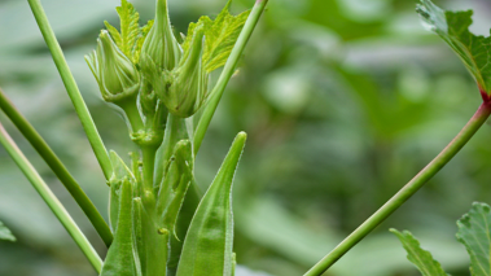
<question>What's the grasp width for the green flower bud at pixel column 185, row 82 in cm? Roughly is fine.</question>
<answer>2 centimetres</answer>
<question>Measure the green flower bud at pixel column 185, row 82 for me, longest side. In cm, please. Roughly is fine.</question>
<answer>3 centimetres</answer>
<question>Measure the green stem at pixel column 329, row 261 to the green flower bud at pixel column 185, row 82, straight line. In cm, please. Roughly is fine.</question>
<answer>9 centimetres</answer>
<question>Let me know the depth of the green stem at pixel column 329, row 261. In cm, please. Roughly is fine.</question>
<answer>38 centimetres</answer>
